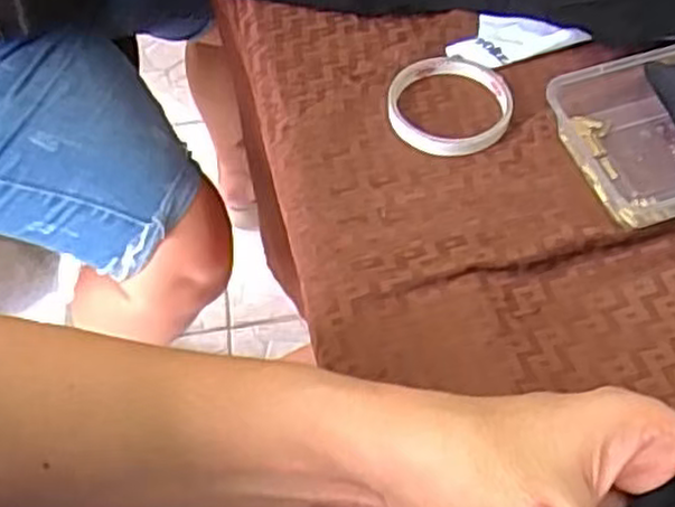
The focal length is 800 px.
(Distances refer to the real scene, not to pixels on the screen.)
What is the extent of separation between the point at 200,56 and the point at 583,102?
0.66 m

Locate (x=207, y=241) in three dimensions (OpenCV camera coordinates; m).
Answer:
(-0.123, -0.013, 0.781)

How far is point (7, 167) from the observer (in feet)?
2.42

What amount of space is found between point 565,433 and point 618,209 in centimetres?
27.9

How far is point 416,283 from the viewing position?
1.539ft

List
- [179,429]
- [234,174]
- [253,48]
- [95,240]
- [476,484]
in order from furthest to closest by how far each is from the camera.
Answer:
[234,174] > [95,240] > [253,48] > [179,429] > [476,484]

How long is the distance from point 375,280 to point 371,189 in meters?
0.07

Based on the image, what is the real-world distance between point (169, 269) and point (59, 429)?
47.1 centimetres

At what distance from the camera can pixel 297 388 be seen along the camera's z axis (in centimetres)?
27.2

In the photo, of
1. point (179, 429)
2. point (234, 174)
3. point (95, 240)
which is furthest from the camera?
point (234, 174)

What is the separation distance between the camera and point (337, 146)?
52.7 centimetres

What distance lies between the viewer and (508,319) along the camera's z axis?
1.545 feet

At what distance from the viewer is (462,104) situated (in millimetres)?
549

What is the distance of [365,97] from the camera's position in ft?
1.80

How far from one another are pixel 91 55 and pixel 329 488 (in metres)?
0.65

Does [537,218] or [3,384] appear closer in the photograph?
[3,384]

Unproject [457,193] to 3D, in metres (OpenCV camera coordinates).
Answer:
(0.077, -0.039, 0.505)

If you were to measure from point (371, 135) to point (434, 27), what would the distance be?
0.375 feet

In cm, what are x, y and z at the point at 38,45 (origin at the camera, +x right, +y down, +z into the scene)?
(-27.8, -19.5, 76.4)

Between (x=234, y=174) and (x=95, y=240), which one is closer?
(x=95, y=240)

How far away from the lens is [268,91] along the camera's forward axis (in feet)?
1.86

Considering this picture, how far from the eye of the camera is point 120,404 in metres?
0.30

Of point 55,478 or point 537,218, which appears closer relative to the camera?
point 55,478
